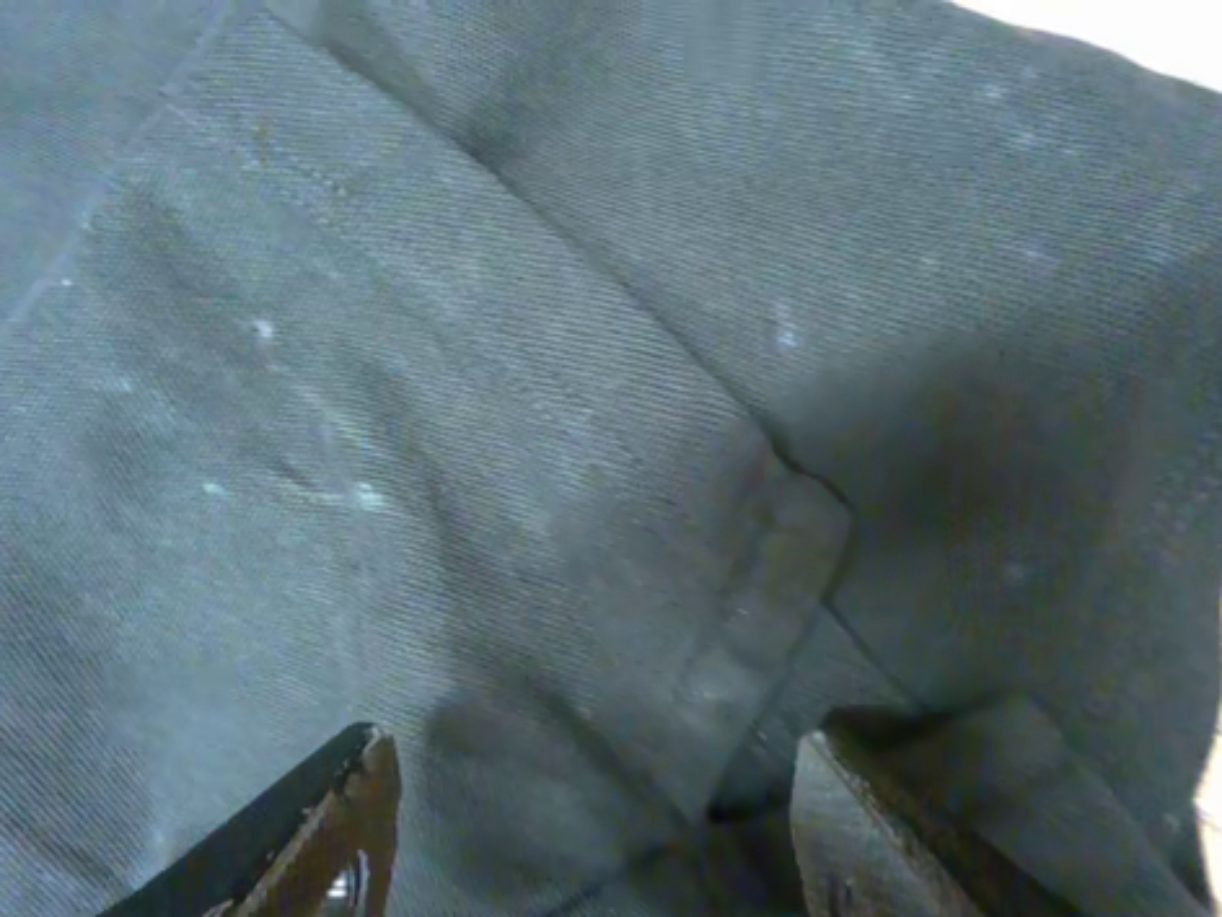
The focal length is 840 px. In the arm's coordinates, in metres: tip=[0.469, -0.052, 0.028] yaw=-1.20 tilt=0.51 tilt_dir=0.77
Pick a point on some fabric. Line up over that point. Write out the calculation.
Fabric: at (855, 361)
Going straight down, the gripper lands at: (622, 726)
Gap right in the picture: about 0.031 m
Gap up in the picture: about 0.049 m
Picture right, in the arm's axes = (cos(yaw), sin(yaw)) = (cos(-1.20), sin(-1.20)) = (0.362, -0.932)
Picture up, in the arm's axes = (-sin(yaw), cos(yaw)) = (0.932, 0.362)
Move = gap right * picture right + gap up * picture up = 0.031 * (0.362, -0.932) + 0.049 * (0.932, 0.362) = (0.057, -0.011) m
Target = tip + move = (0.469, -0.052) + (0.057, -0.011) = (0.526, -0.063) m
Length of the move = sqrt(0.057^2 + (-0.011)^2) = 0.058 m
Lined up already (within 0.02 m)? 0.058 >= 0.02, so no
